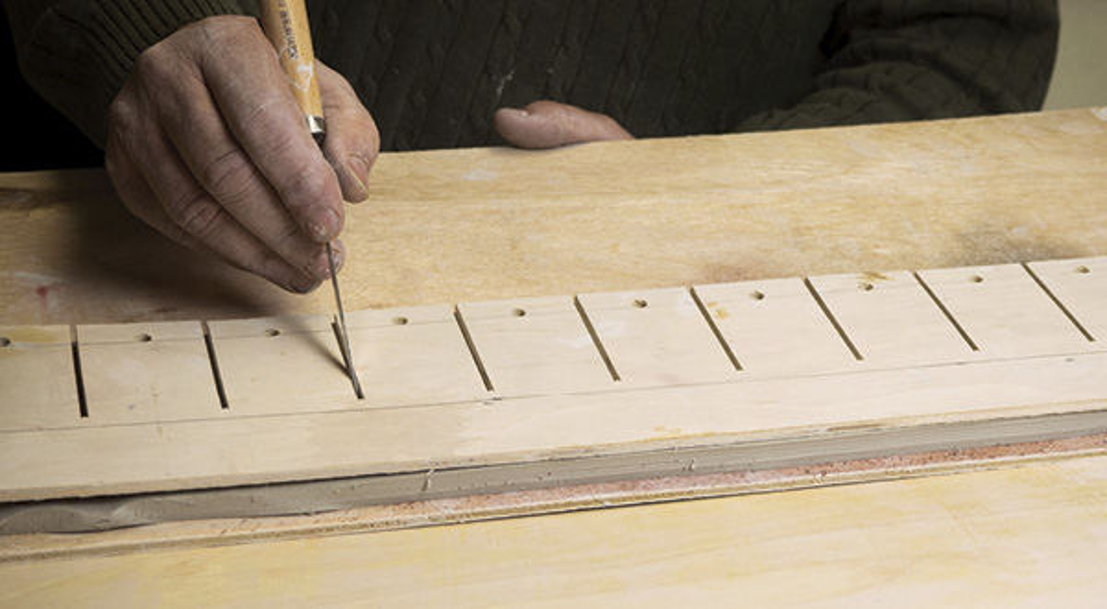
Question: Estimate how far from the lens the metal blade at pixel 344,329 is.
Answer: It's 1038 millimetres away.

